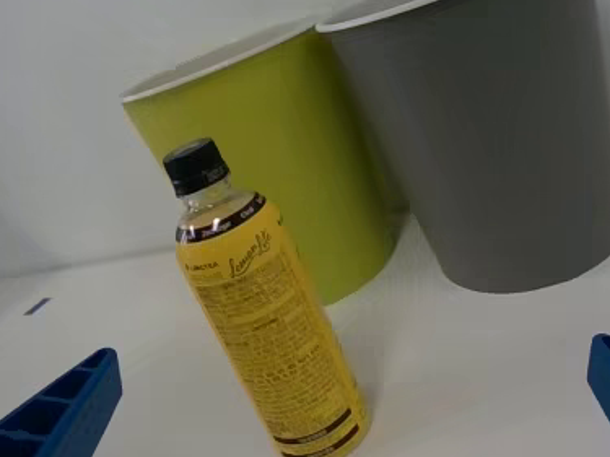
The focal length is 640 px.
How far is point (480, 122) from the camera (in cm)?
41.7
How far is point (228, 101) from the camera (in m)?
0.475
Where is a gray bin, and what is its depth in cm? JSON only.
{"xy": [492, 103], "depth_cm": 41.0}
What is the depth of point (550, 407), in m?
0.365
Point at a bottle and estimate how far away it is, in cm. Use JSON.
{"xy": [239, 262], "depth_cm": 33.7}
